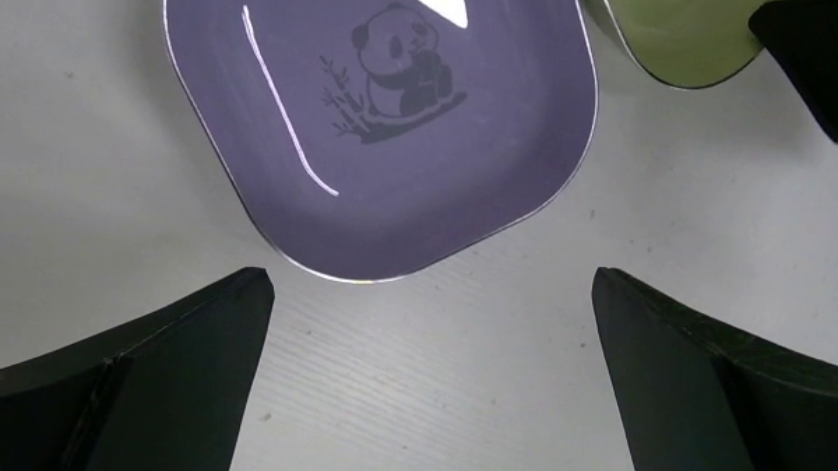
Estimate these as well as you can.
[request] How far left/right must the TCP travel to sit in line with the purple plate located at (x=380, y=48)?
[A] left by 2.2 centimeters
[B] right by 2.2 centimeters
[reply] [A]
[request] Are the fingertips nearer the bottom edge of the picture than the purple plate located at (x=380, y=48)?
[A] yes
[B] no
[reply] [A]
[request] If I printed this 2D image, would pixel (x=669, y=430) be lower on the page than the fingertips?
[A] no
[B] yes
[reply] [B]
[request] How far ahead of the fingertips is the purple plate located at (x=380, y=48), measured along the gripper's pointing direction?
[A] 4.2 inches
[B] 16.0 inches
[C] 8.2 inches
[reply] [A]
